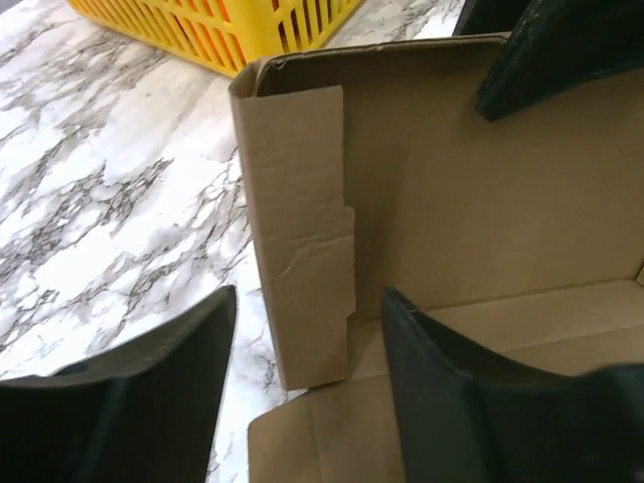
is the spot at pixel [207, 319] nearer to camera compared to the spot at pixel [340, 378]
a) No b) Yes
Answer:
b
What distance separates the spot at pixel [362, 173] from the spot at pixel [207, 319]?
a) 3.0 in b) 0.4 in c) 1.6 in d) 0.8 in
Answer:
a
Is the distance from the camera to the spot at pixel [217, 113] smaller than the distance from the camera to the spot at pixel [438, 359]?
a) Yes b) No
Answer:
b
What is the depth value of the spot at pixel [289, 22]?
a) 17.4 in b) 28.6 in c) 6.5 in d) 10.6 in
Answer:
d
How far does the spot at pixel [107, 281] lie from the point of view of this shot?
a) 6.4 in b) 10.3 in
Answer:
b
I'd like the distance from the camera to the spot at pixel [362, 173].
a) 5.9 in b) 3.0 in
Answer:
a
Kindly provide the distance between the spot at pixel [107, 281] and the spot at pixel [438, 359].
a) 9.8 in b) 2.2 in c) 4.7 in d) 20.4 in
Answer:
a
Straight-line distance, the spot at pixel [217, 113] to the spot at pixel [340, 378]?
a) 2.5 in b) 9.4 in c) 4.8 in
Answer:
b
